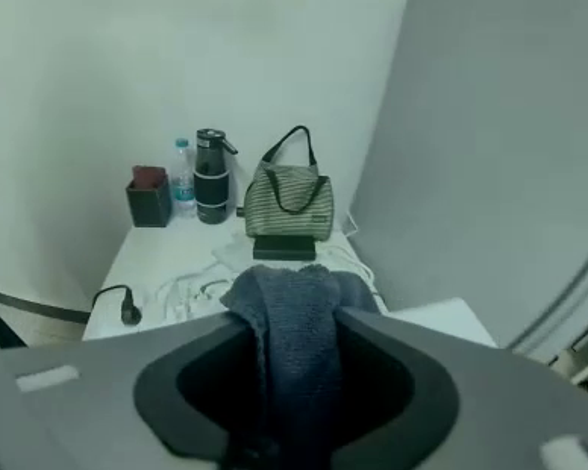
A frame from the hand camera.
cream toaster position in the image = Can't see any cream toaster.
dark blue terry cloth pixel = (293, 384)
